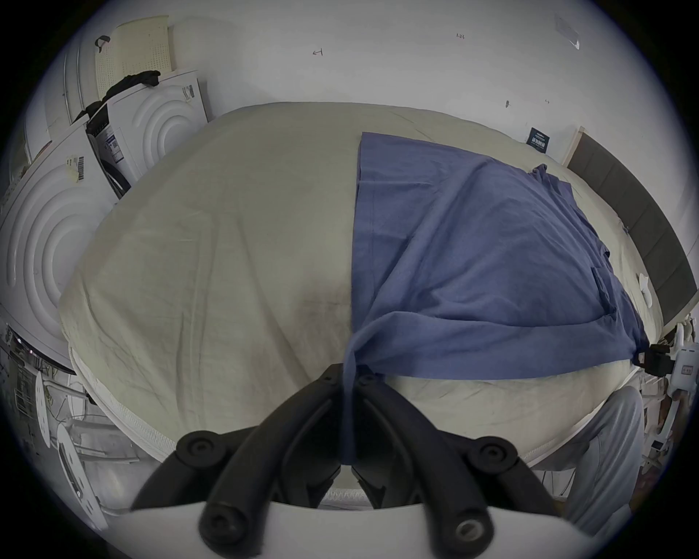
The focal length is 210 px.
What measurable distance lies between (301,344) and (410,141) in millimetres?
424

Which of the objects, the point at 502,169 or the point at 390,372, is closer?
the point at 390,372

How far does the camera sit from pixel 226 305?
6.43 inches

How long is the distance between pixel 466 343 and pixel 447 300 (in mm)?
40

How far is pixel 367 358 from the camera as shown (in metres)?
0.131

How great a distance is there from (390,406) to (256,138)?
21.91 inches

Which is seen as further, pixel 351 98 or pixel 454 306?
pixel 351 98

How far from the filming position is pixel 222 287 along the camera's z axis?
0.569 ft

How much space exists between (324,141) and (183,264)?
33.9cm

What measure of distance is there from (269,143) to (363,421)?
491 mm

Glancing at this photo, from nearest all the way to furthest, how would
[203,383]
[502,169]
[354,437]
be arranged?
[354,437] < [203,383] < [502,169]

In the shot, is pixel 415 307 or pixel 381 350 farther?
pixel 415 307

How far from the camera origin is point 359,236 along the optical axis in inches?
8.13

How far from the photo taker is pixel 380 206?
0.760 feet

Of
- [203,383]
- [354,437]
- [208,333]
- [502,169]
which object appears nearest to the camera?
[354,437]

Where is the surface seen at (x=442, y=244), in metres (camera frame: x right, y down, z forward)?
(0.094, -0.037, 0.195)

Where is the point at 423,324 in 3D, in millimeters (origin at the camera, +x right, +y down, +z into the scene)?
(51, 31, 136)

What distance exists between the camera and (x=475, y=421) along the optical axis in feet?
0.373

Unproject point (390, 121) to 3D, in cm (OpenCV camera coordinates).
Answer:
(11.7, -45.9, 47.2)

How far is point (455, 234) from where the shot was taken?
20.6cm

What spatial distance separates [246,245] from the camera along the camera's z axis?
202 millimetres

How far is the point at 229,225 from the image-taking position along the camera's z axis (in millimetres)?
219

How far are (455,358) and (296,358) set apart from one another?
0.119 meters
